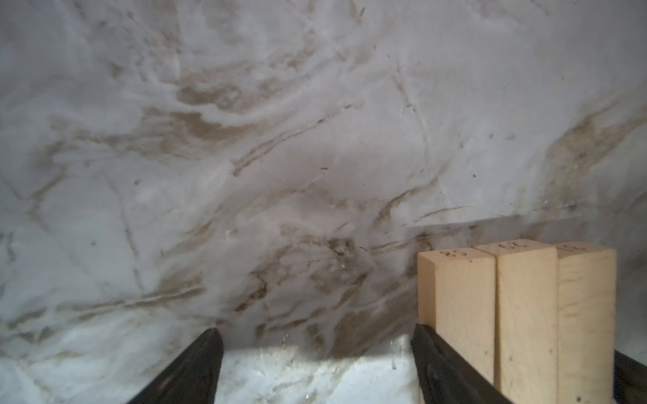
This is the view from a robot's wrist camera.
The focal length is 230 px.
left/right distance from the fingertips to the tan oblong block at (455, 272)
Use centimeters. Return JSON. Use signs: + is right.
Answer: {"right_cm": 5}
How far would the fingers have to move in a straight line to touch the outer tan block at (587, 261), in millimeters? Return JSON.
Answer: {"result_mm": 111}
